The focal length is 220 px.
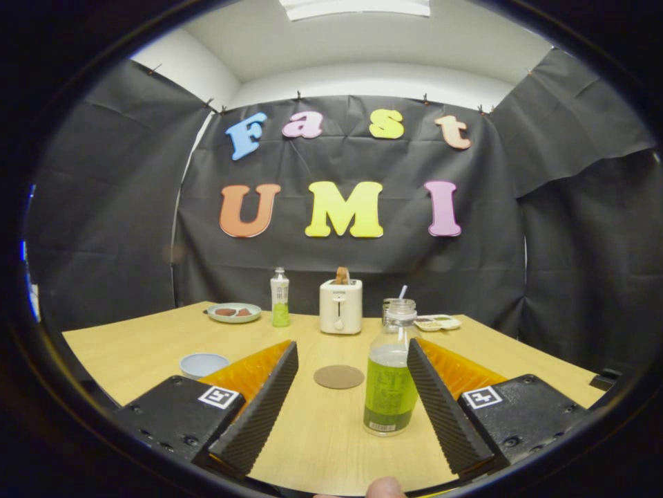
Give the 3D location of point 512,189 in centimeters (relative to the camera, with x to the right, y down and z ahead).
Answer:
(90.5, -36.2, 80.6)

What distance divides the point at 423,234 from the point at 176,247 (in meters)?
1.264

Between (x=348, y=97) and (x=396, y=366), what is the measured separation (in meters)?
1.489

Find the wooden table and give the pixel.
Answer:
(129, 360)

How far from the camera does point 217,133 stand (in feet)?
3.710

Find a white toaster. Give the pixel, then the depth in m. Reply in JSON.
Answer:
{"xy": [340, 306], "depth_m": 0.617}

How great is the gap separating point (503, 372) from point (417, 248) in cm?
68.9

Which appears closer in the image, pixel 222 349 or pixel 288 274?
pixel 222 349

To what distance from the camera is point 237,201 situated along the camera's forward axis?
103.1cm

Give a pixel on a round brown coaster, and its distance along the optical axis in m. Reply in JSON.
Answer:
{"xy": [338, 376], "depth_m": 0.352}

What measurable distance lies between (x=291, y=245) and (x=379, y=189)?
48.1 cm

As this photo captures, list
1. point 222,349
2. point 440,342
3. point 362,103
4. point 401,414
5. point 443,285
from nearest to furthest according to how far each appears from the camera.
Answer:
point 401,414, point 222,349, point 440,342, point 443,285, point 362,103

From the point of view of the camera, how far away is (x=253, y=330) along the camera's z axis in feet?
2.007

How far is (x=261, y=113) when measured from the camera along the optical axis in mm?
1108

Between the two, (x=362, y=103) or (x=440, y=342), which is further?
(x=362, y=103)

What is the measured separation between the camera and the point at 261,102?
117.3 cm

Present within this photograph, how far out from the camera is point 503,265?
79.2 cm

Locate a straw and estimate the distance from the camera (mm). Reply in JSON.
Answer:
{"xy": [403, 292], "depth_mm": 719}

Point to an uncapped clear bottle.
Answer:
[390, 373]

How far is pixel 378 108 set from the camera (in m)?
1.019

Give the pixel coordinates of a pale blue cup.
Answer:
(204, 364)

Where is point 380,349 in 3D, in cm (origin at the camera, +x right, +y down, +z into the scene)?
(4.3, 10.9, 18.6)

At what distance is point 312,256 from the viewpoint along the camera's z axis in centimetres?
94.7
